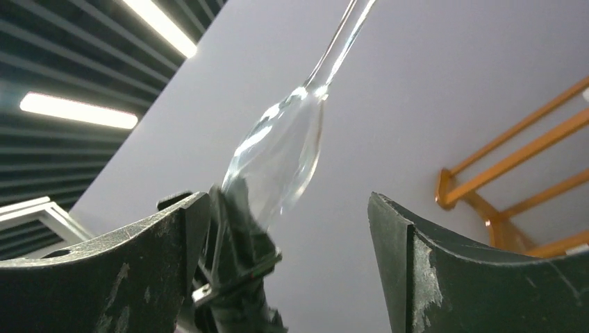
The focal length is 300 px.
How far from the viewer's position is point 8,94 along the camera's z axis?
7.237ft

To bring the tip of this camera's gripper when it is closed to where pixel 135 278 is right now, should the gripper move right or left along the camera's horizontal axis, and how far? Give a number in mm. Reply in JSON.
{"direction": "left", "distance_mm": 42}

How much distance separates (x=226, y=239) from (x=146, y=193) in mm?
560

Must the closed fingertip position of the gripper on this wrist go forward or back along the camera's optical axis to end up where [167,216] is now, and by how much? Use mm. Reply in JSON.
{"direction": "back", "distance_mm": 36}

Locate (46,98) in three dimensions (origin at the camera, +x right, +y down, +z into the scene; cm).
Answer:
(-209.0, -55.4, 245.9)

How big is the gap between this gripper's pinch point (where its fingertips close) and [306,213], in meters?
0.51

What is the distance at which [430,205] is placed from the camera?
24.43 inches

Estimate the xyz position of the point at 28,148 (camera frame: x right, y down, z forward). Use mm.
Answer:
(-2416, -152, 2654)

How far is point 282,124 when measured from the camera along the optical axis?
17.8 centimetres

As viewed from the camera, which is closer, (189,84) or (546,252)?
(546,252)

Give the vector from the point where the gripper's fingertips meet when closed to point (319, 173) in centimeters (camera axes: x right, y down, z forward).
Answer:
(4.8, -0.1, 48.9)

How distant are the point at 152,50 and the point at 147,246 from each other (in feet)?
10.92

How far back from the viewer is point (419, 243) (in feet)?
0.30

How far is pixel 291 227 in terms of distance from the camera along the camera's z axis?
0.66 meters

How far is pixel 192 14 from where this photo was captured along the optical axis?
2.91 metres

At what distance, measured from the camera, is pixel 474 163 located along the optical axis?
55.8 cm

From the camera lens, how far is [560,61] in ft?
1.89

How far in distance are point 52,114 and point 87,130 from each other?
468mm

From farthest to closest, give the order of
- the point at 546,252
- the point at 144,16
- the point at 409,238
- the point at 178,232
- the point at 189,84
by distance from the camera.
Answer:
1. the point at 144,16
2. the point at 189,84
3. the point at 546,252
4. the point at 178,232
5. the point at 409,238

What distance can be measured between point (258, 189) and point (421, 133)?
19.50 inches

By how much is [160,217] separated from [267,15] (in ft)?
2.00

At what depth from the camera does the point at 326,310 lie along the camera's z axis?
66.3 centimetres

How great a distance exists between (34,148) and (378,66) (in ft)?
10.85

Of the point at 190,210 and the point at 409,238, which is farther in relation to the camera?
the point at 190,210

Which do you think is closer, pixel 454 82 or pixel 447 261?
pixel 447 261

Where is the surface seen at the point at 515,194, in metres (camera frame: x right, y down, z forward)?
(0.424, 0.058, 0.586)

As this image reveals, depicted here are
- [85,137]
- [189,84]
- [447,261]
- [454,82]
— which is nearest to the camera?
[447,261]
